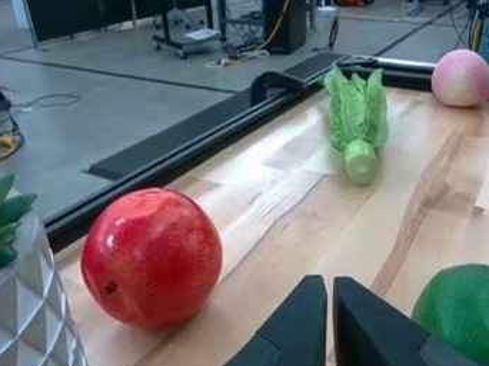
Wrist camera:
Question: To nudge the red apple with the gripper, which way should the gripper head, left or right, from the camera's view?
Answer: Left

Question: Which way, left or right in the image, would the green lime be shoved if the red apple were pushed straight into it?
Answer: Right

